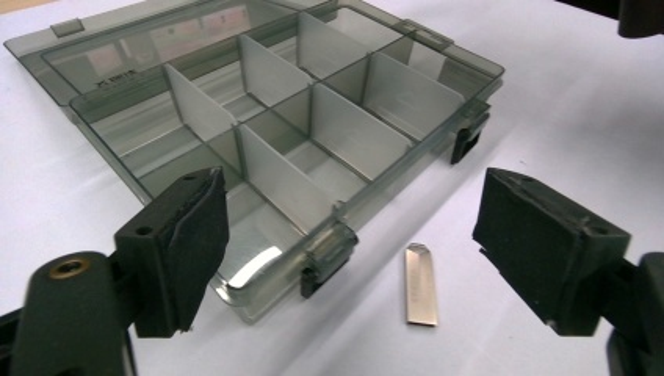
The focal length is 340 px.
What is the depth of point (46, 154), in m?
0.190
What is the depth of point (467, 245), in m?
0.174
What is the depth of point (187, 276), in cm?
7.6
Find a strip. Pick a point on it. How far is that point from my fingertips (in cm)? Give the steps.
Where the fingertips would meet: at (362, 194), depth ≈ 11.2 cm
Strip: at (422, 285), depth ≈ 15.4 cm
Forward = object depth - fingertip depth = 15.4 - 11.2 = 4.2 cm
Right of the fingertips ≈ 3.1 cm
Down from the fingertips ≈ 4.2 cm
Straight-line distance = √(forward² + right² + down²) = √(4.2² + 3.1² + 4.2²) = 6.7 cm
